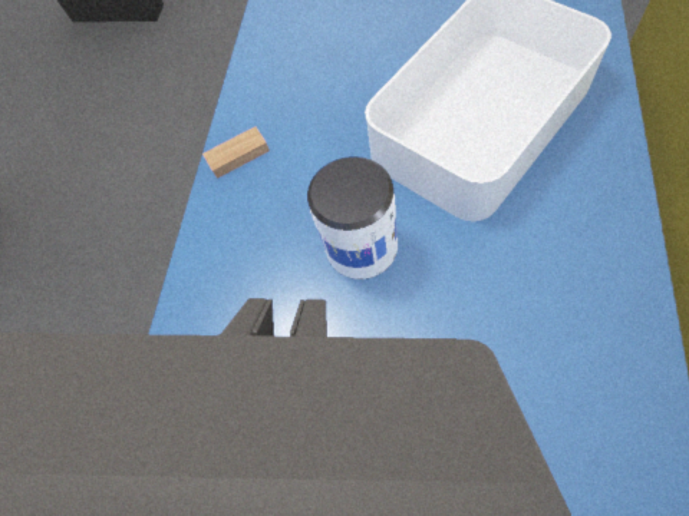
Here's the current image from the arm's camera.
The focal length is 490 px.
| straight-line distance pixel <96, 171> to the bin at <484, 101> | 140.6 centimeters. |
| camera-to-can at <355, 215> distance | 39.8 centimeters. |
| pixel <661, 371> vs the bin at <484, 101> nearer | Pixel <661, 371>. |
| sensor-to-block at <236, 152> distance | 56.4 centimeters. |
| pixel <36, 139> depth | 168.9 centimeters. |
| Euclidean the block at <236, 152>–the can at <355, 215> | 23.0 centimeters. |
